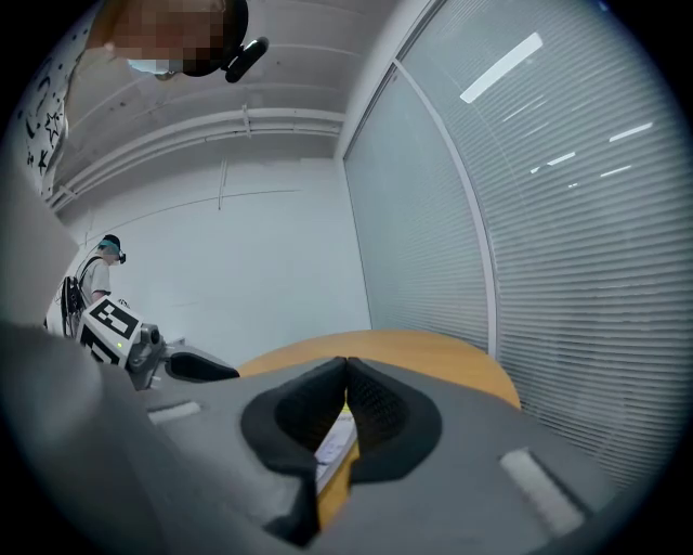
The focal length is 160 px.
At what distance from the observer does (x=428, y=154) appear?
0.662 meters

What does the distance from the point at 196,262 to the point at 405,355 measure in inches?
76.35

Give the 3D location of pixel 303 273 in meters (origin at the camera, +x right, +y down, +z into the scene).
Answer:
(-0.446, -0.020, 1.600)

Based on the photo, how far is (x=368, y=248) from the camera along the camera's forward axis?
1392 mm

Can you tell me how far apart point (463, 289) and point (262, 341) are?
1.643 metres

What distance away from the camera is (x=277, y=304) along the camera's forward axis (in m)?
1.490

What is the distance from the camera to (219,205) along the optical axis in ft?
4.680

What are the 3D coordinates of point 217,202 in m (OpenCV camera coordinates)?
(-1.441, -0.808, 1.421)

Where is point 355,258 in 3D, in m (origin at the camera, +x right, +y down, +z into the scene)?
(0.073, -0.170, 1.611)

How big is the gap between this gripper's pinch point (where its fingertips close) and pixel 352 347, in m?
0.696

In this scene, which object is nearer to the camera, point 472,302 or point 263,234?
point 472,302

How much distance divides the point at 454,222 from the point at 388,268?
586 millimetres

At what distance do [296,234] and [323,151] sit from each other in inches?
52.37

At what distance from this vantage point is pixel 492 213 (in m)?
0.454

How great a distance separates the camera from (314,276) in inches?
64.00

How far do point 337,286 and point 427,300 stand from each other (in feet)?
3.286

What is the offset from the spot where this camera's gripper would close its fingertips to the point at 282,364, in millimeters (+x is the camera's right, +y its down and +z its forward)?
(-279, 332, 520)

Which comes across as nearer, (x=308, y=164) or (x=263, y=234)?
(x=263, y=234)

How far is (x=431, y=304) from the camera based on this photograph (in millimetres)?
805

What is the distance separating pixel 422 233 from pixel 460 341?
0.556 metres

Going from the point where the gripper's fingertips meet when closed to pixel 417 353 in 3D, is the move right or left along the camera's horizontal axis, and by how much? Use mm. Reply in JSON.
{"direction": "right", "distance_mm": 269}

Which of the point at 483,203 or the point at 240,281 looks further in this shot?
the point at 240,281

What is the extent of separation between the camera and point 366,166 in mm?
1228

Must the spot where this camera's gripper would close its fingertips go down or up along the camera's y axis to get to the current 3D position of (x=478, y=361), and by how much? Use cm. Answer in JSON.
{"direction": "down", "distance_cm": 21.7}

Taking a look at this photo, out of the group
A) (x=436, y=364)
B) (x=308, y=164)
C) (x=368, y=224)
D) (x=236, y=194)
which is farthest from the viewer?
(x=308, y=164)

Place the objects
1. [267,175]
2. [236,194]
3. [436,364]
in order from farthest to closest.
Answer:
[267,175] > [236,194] > [436,364]

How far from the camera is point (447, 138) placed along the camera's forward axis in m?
0.520
